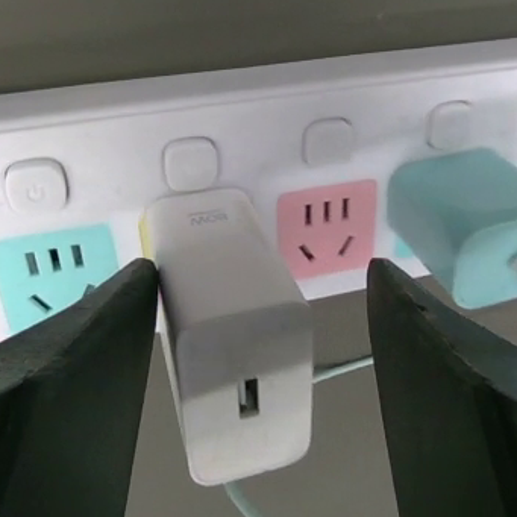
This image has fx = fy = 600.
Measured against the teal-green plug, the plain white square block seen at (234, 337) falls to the left in the image.
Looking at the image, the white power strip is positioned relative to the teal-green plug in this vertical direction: up.
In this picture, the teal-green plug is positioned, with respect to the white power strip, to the right.
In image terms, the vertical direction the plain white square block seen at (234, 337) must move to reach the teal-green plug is up.
